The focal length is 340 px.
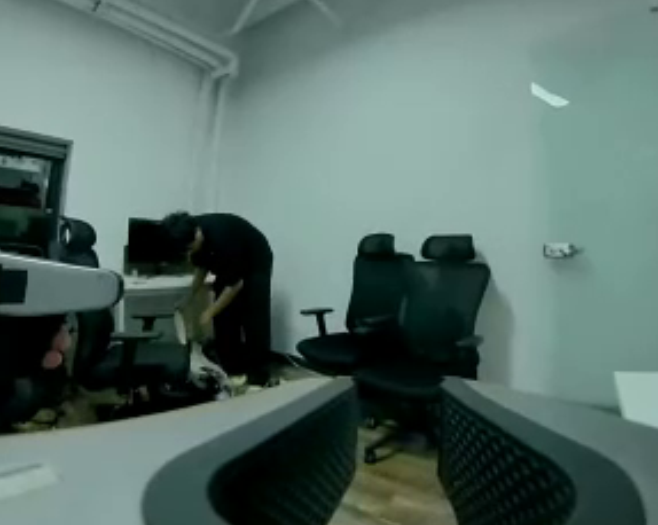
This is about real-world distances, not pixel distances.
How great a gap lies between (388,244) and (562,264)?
1007 mm

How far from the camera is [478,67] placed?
5.621 feet

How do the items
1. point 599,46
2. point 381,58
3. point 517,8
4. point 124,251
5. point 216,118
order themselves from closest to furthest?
point 599,46 < point 517,8 < point 381,58 < point 124,251 < point 216,118

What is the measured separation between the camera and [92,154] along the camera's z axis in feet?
8.01

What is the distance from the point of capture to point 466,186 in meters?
1.83

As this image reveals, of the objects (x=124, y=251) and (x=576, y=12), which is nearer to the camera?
(x=576, y=12)

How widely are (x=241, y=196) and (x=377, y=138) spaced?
4.561ft

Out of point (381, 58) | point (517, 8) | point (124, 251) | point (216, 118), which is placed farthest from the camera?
point (216, 118)

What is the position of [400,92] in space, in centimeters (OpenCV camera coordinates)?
(44.2, -111.0, 205.7)

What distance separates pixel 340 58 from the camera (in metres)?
2.35

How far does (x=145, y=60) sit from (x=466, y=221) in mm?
2918

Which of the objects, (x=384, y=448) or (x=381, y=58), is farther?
(x=381, y=58)

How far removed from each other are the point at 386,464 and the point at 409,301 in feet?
2.85

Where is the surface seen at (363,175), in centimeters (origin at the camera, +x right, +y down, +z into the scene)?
(22.2, -58.3, 226.3)

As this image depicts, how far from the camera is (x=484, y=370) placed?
1858mm

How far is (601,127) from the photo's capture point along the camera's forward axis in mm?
1289

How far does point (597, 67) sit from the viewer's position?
1.25 metres

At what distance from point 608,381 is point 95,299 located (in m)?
2.02

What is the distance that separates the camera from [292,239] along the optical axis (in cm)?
268.5

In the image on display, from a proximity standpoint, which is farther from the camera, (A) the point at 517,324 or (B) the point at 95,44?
(B) the point at 95,44

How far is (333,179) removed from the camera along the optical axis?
2.42 m

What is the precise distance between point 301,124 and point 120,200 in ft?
5.19

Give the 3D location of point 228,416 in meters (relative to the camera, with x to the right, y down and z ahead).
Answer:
(-0.027, 0.040, 0.090)
